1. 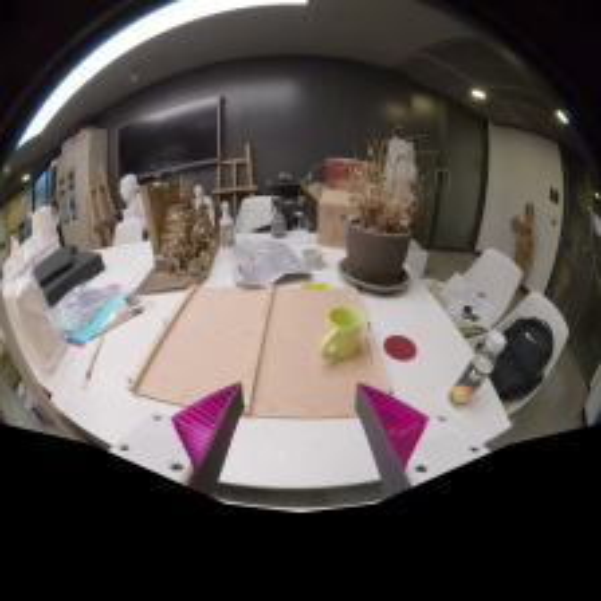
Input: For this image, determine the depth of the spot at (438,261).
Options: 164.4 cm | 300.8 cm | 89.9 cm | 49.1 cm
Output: 300.8 cm
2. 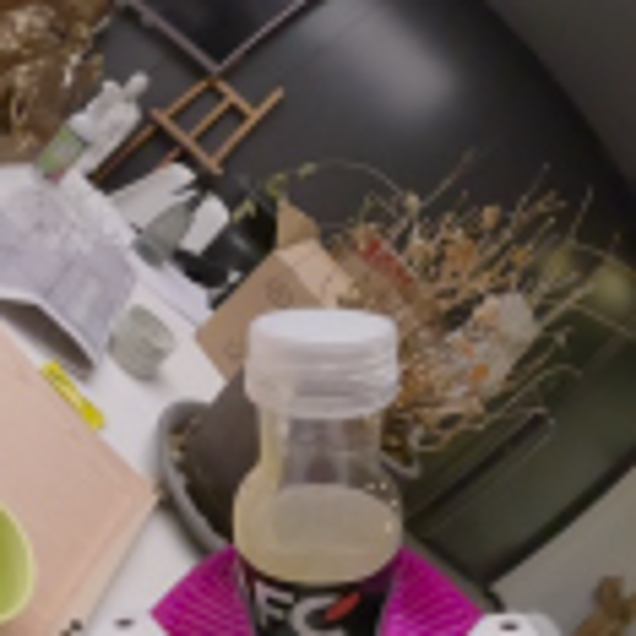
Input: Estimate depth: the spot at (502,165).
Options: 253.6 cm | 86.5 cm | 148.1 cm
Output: 253.6 cm
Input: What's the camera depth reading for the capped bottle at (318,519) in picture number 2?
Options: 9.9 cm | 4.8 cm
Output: 9.9 cm
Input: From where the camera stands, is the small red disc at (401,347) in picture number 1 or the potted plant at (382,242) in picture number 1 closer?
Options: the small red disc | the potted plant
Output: the small red disc
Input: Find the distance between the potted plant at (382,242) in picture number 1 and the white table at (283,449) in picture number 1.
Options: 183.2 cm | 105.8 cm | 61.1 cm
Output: 61.1 cm
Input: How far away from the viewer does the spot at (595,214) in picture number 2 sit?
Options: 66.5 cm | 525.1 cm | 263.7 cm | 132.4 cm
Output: 263.7 cm
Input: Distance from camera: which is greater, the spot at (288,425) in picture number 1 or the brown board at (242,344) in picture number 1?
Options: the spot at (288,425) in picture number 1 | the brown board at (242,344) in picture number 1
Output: the brown board at (242,344) in picture number 1
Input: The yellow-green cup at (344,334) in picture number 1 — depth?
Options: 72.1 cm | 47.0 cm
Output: 47.0 cm
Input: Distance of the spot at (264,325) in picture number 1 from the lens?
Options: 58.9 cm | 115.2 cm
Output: 58.9 cm
